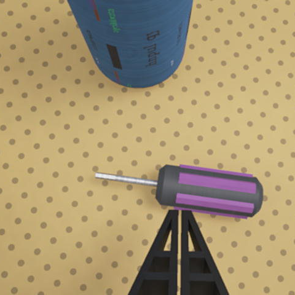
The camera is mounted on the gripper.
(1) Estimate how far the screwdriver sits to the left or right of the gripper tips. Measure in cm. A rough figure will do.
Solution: 1 cm right.
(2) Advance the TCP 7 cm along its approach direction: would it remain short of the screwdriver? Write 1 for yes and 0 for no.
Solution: 0
